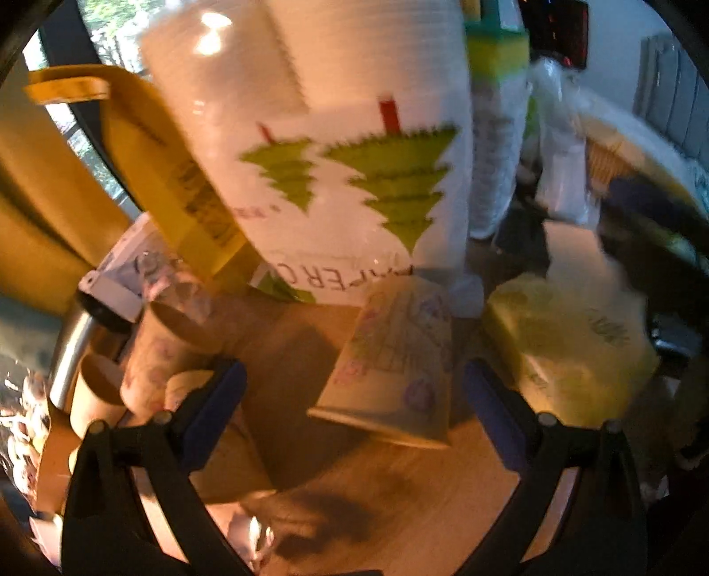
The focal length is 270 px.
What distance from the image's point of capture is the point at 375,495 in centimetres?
13.5

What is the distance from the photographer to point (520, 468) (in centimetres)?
5.6

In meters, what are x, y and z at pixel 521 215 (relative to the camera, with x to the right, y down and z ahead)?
(0.150, -0.066, 0.203)

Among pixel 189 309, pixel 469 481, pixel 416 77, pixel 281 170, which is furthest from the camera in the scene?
pixel 189 309

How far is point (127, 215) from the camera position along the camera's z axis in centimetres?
23.3

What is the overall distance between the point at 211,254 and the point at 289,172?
11.9 cm

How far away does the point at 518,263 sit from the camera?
0.183 meters

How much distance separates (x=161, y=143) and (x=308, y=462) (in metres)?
0.239

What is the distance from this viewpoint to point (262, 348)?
0.206 m

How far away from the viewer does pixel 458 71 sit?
7.2 centimetres

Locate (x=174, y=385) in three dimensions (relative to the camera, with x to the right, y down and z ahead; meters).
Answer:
(-0.117, 0.063, 0.143)

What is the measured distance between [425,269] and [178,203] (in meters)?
0.170

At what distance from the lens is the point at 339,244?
0.138 meters

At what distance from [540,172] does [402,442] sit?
25.4cm

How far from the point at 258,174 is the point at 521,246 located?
194 millimetres

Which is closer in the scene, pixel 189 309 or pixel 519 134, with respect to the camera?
pixel 519 134

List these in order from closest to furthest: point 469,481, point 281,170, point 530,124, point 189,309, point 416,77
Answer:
point 416,77, point 281,170, point 469,481, point 530,124, point 189,309

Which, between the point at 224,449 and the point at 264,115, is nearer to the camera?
the point at 264,115

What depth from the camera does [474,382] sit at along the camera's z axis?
9.8cm

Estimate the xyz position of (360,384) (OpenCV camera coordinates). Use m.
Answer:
(0.003, 0.041, 0.112)

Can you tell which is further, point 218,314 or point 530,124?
point 218,314

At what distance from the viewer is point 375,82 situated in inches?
2.68

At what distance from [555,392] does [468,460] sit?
68 millimetres
